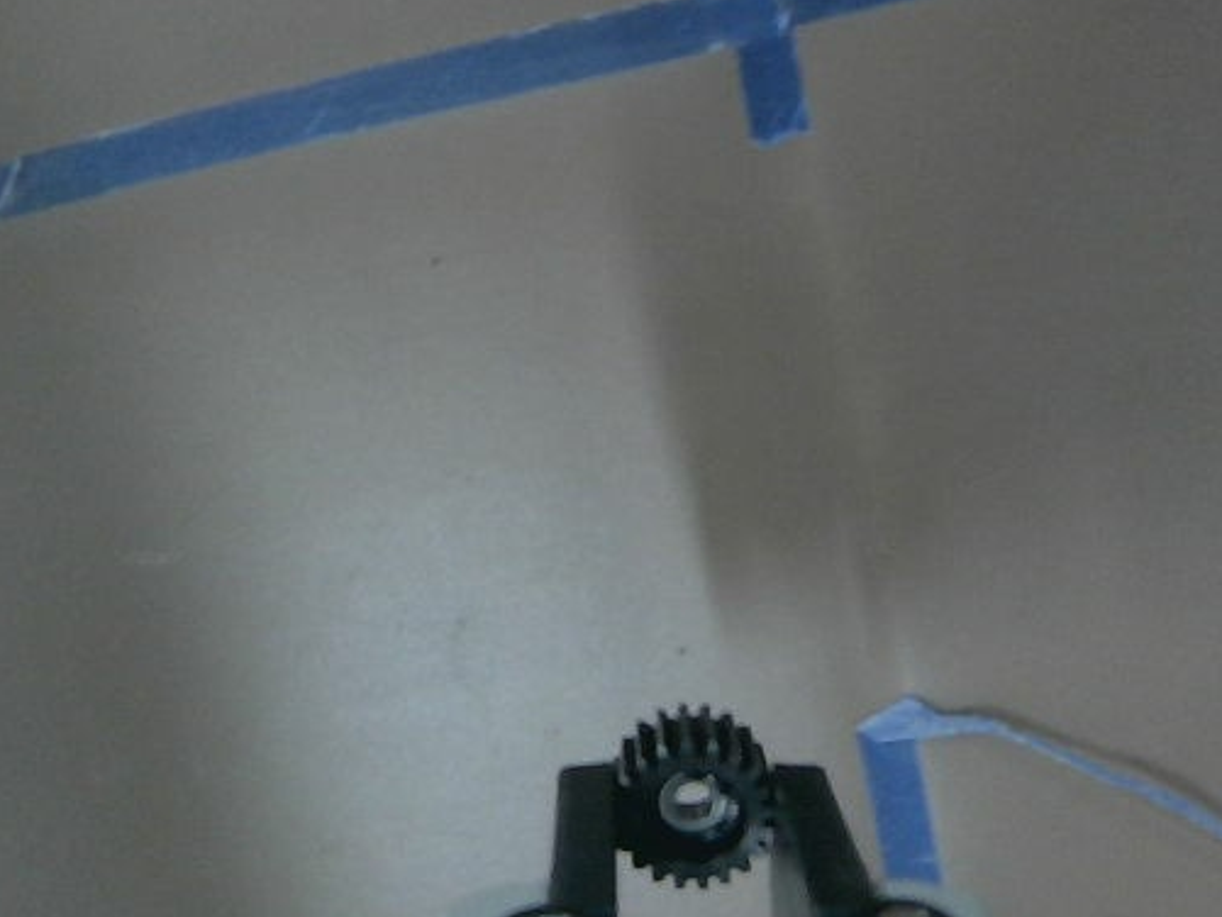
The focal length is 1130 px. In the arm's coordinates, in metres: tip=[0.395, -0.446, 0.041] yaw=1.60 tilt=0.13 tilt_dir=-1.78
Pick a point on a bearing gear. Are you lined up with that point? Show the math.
Bearing gear: at (696, 808)
Where the gripper would land: (690, 837)
Gap right in the image ≈ 0.001 m
Gap up in the image ≈ 0.007 m
Image right, in the arm's axes = (cos(yaw), sin(yaw)) = (cos(1.60), sin(1.60)) = (-0.029, 1.000)
Image up, in the arm's axes = (-sin(yaw), cos(yaw)) = (-1.000, -0.029)
Move = gap right * image right + gap up * image up = 0.001 * (-0.029, 1.000) + 0.007 * (-1.000, -0.029) = (-0.007, 0.001) m
New position = tip + move = (0.395, -0.446) + (-0.007, 0.001) = (0.388, -0.445) m
Length of the move = sqrt((-0.007)^2 + 0.001^2) = 0.007 m
Lined up (within 0.02 m)? 0.007 < 0.02, so yes
